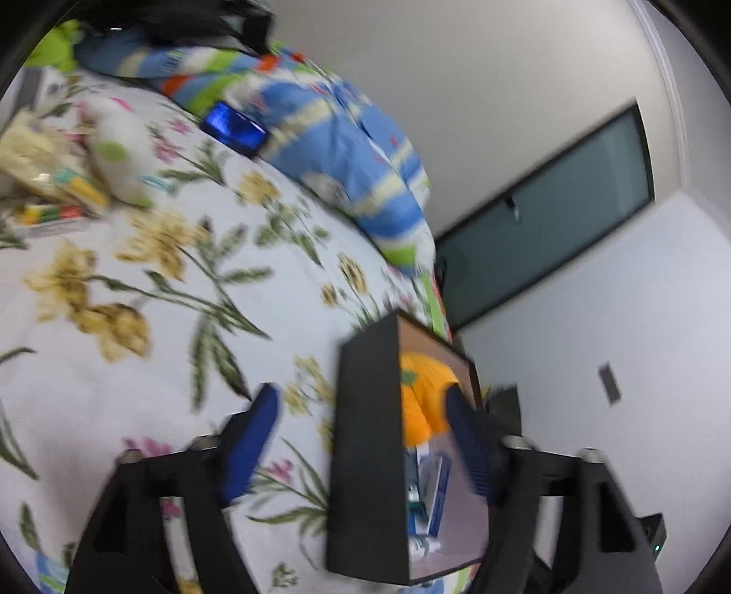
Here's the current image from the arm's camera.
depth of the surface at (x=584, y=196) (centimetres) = 120
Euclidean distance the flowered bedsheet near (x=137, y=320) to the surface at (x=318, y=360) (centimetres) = 23
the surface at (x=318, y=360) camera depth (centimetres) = 37
